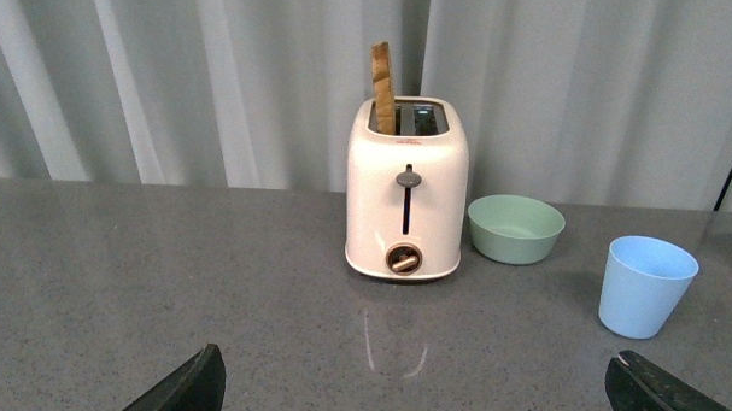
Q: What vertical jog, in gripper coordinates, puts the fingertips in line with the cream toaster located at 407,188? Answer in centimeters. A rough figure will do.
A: Down by 11cm.
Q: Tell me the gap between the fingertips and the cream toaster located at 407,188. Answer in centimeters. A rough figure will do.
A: 39cm.
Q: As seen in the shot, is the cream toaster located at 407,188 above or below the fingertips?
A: Above.
